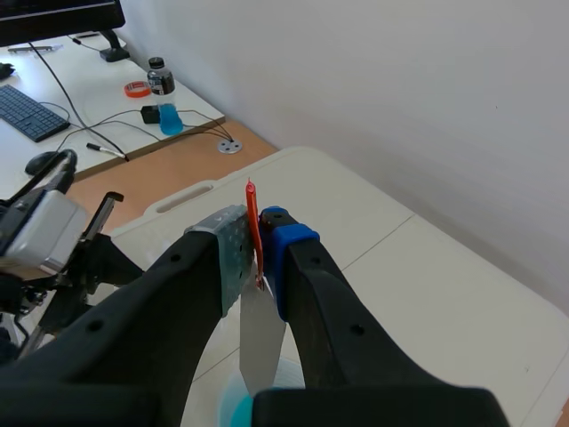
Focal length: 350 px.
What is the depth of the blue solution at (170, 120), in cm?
105.0
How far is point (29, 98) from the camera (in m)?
1.164
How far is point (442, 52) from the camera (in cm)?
55.7
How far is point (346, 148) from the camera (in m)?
0.830
